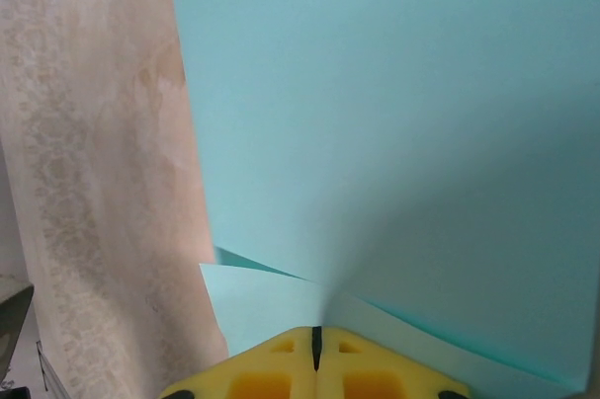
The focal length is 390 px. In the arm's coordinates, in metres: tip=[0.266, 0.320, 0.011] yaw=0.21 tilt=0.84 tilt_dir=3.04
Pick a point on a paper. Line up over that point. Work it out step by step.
Paper: at (395, 138)
Spot straight below the gripper: (329, 342)
Error right in the image ≈ 0.017 m
Error up in the image ≈ 0.050 m
Image right, in the arm's axes = (cos(yaw), sin(yaw)) = (cos(0.21), sin(0.21)) = (0.978, 0.208)
Image up, in the arm's axes = (-sin(yaw), cos(yaw)) = (-0.208, 0.978)
Move = error right · image right + error up · image up = 0.017 · (0.978, 0.208) + 0.050 · (-0.208, 0.978) = (0.006, 0.052) m
Goal = tip + move = (0.266, 0.320) + (0.006, 0.052) = (0.272, 0.372) m
Distance to move = √(0.006² + 0.052²) = 0.052 m
Lined up before the move (within 0.02 m)? 0.052 ≥ 0.02, so no
